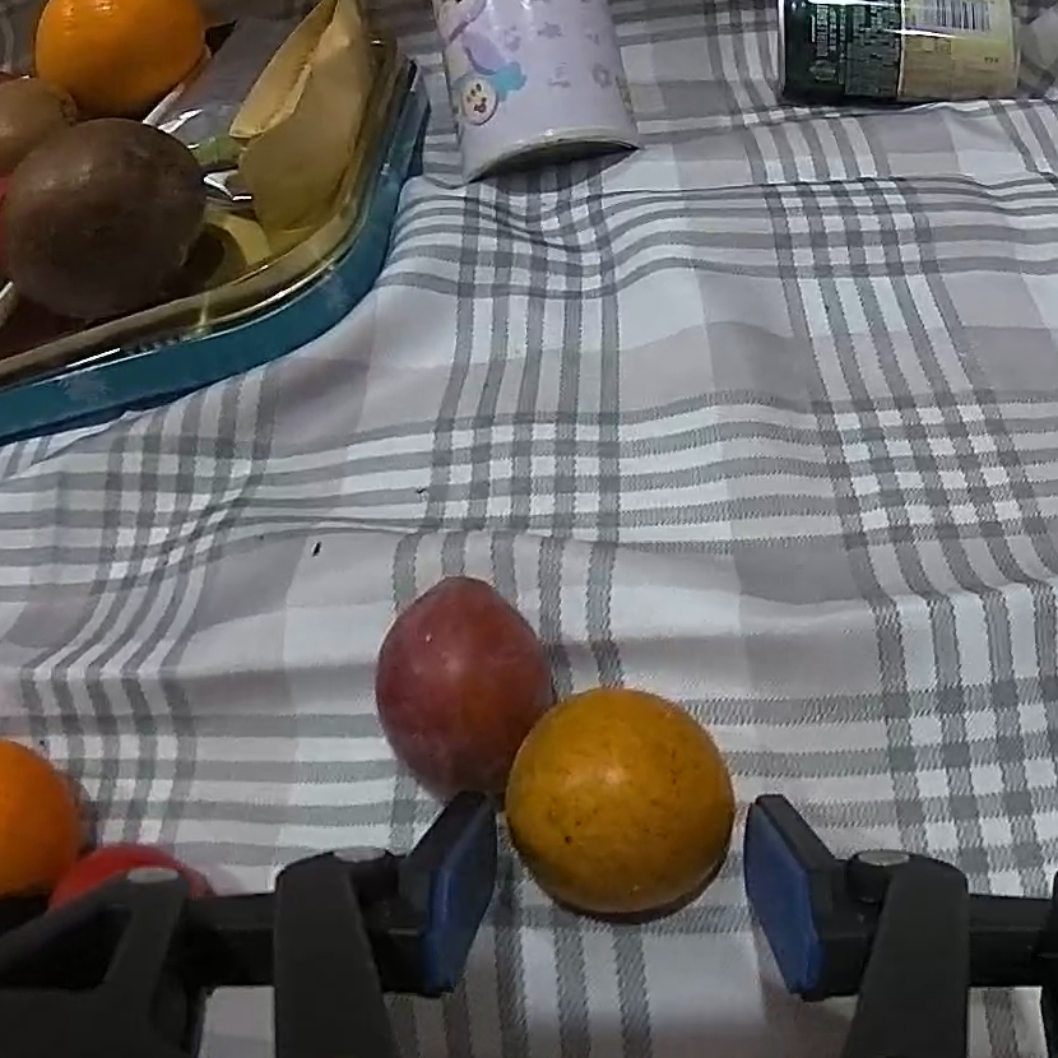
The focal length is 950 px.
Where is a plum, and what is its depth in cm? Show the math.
Location: (462, 674)
Edge pixels: (411, 770), (506, 602)
Size in the image = √((506 - 411)² + (770 - 602)²) = 193 px
Real size ≈ 3.6 cm
Distance = focal length × real size / size in the image = 950 × 3.6 / 193 = 17.7 cm
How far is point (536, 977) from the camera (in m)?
0.159
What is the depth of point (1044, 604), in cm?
17.4
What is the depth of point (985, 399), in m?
0.228
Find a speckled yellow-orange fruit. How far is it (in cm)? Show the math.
Location: (617, 784)
Edge pixels: (596, 912), (645, 692)
Size in the image = √((645 - 596)² + (912 - 692)²) = 225 px
Real size ≈ 3.7 cm
Distance = focal length × real size / size in the image = 950 × 3.7 / 225 = 15.6 cm
